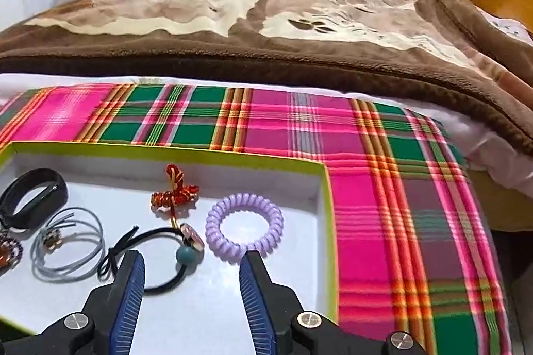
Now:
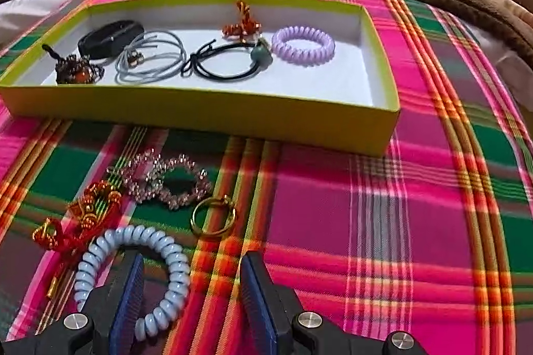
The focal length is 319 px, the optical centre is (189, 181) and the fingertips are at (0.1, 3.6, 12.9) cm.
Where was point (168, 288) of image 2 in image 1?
out of view
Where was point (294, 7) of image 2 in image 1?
[239, 166]
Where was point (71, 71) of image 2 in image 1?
out of view
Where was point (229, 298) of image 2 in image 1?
out of view
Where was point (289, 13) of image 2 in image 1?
[233, 174]
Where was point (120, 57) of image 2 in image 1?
[37, 240]
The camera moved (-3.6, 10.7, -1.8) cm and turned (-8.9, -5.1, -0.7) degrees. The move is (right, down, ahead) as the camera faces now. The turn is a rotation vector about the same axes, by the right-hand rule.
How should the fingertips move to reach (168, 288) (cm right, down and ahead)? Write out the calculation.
Match in image 1: out of view, so can't triangulate
Depth by eye ≈ 12.7 cm
Right of the camera ≈ -0.8 cm
Down from the camera ≈ 4.5 cm
From the fingertips = (right, down, depth) - fingertips = (-0.8, 4.5, 12.7) - (0.1, 3.6, 12.9) = (-0.9, 0.9, -0.2) cm
Between the fingers? yes
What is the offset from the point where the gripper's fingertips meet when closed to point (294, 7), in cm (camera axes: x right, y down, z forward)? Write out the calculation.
Match in image 1: (239, 166)
Lens distortion: too large to triangulate
Depth by eye ≈ 23.6 cm
Right of the camera ≈ 9.1 cm
Down from the camera ≈ -15.1 cm
From the fingertips = (right, down, depth) - fingertips = (9.1, -15.1, 23.6) - (0.1, 3.6, 12.9) = (9.0, -18.7, 10.7) cm
Between the fingers? no
